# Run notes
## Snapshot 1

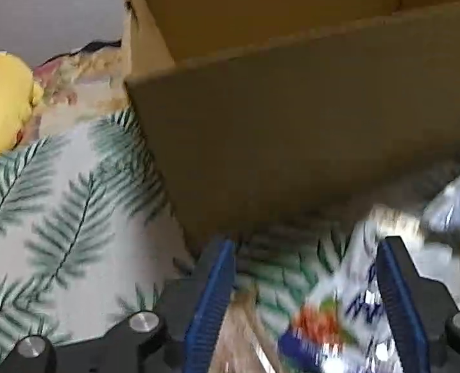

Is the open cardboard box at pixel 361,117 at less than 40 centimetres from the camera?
yes
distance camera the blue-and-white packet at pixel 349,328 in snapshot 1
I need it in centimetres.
Looks like 17.8 centimetres.
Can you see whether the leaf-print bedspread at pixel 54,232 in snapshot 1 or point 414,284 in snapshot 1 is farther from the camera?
The leaf-print bedspread at pixel 54,232 in snapshot 1, by depth.
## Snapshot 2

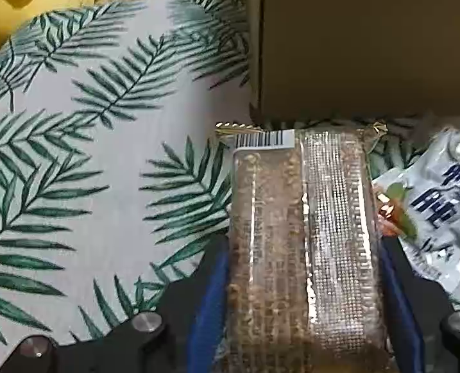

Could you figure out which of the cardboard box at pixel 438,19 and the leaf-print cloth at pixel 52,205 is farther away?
The farther one is the leaf-print cloth.
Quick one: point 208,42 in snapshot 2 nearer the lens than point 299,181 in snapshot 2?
no
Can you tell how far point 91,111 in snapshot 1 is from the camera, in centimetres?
Depth: 93.3 centimetres.
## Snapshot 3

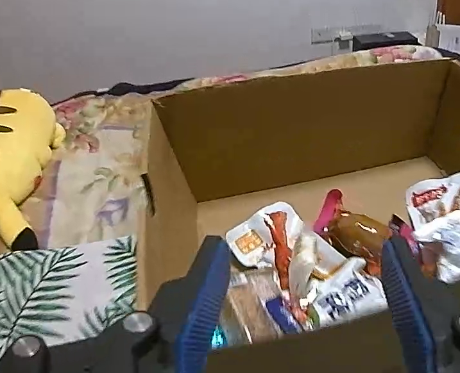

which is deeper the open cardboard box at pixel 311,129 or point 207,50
My answer is point 207,50.
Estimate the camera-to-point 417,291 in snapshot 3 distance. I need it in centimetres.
Roughly 8.5 centimetres.
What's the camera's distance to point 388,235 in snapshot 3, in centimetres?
I'd estimate 30.6 centimetres.
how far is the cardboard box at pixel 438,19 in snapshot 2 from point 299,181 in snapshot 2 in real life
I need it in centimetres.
Close to 13.2 centimetres.
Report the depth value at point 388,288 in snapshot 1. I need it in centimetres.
Roughly 10.0 centimetres.
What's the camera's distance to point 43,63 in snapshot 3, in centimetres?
The camera is 179.8 centimetres from point 43,63 in snapshot 3.
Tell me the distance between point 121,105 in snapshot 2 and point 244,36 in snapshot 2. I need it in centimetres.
It comes to 11.8 centimetres.
